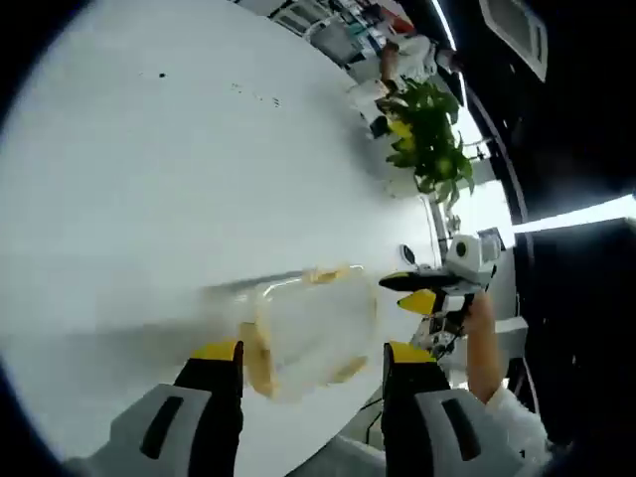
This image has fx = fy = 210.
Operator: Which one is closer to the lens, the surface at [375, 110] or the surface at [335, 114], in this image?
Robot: surface at [335, 114]
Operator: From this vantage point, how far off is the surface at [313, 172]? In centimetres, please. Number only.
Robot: 34.8
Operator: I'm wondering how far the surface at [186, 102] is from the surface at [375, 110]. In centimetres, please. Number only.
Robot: 87.4
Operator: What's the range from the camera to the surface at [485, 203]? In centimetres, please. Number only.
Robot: 380.0
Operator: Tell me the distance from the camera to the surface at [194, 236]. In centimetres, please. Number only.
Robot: 17.7
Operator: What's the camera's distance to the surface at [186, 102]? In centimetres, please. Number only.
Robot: 17.8
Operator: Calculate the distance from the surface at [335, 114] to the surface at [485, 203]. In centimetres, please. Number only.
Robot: 532.6
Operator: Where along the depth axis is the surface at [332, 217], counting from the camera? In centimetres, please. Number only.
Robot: 36.6
